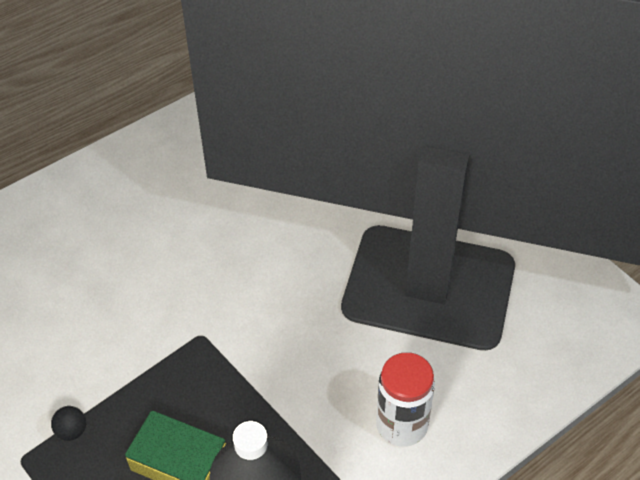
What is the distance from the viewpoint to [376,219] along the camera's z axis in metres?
1.470

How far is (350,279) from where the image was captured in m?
1.390

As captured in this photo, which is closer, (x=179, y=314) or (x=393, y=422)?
(x=393, y=422)

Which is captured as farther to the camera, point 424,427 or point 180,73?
point 180,73

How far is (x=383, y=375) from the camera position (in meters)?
1.163

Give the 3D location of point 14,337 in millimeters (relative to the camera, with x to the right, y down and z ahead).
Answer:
(-410, 131, 1348)

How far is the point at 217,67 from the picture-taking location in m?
1.169

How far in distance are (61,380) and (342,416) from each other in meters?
0.369

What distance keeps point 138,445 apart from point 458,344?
43.4cm

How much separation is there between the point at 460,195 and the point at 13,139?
1.566 meters

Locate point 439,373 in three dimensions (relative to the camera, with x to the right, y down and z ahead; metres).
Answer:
(0.155, 0.174, 1.307)

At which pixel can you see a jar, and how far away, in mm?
(404, 399), 1151 mm

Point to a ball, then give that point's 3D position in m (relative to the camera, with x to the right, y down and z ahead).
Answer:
(68, 423), at (-0.306, 0.223, 1.221)

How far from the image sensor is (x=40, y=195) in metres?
1.505

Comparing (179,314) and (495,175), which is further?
(179,314)

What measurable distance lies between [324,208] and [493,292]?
28.1 centimetres

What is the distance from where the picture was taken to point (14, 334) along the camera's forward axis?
1.351 m

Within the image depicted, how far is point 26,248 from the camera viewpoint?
1.442 m

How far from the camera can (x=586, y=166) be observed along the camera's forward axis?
1.133m
